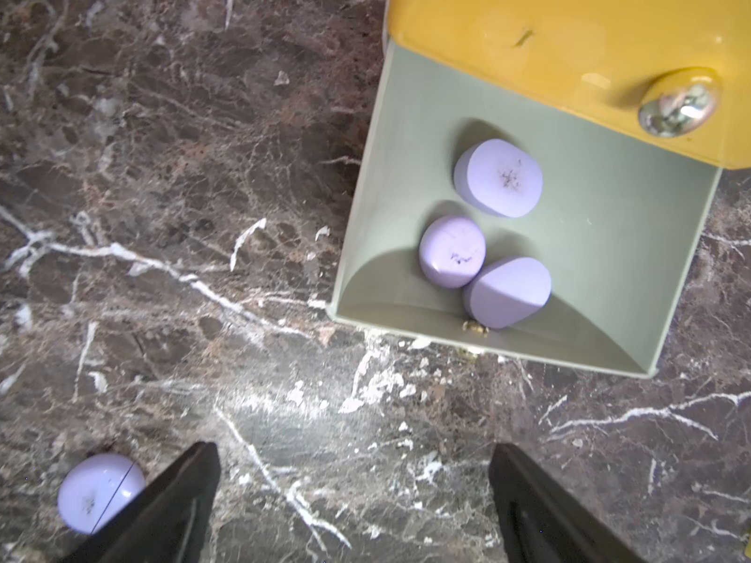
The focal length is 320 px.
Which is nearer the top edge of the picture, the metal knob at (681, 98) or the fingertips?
the metal knob at (681, 98)

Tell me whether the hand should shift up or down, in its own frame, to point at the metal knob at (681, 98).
up

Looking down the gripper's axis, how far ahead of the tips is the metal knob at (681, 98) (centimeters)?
7 centimeters

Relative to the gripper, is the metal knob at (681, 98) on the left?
nope

